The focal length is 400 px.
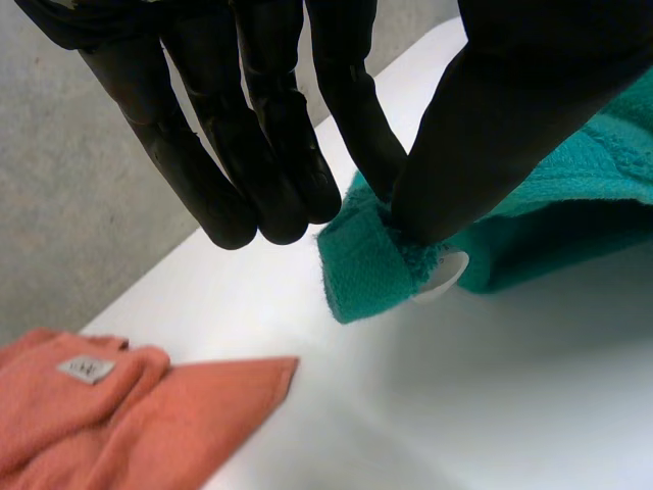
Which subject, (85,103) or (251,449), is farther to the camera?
(85,103)

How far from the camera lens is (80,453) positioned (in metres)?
0.325

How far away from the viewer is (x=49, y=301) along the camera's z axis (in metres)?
0.585

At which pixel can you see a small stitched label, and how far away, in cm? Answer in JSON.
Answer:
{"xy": [86, 368], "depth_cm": 40.5}

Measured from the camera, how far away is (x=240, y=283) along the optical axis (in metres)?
0.487

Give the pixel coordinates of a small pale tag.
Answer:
(441, 276)

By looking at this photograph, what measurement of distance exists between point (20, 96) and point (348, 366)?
55.1 centimetres

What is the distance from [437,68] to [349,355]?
2.023 feet

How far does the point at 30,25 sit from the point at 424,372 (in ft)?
2.072

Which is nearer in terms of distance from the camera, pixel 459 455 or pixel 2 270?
pixel 459 455

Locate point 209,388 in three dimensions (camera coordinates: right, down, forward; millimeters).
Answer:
(-104, 124, 354)

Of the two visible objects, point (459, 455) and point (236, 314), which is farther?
point (236, 314)

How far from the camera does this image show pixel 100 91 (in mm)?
573

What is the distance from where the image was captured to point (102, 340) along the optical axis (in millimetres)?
480

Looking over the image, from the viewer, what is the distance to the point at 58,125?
1.808 ft

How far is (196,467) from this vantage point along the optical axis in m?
0.293

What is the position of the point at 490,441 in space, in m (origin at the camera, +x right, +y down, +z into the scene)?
(0.093, 0.110, 0.226)

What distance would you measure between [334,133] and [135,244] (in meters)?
0.394

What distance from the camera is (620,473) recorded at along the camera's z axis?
0.623 ft
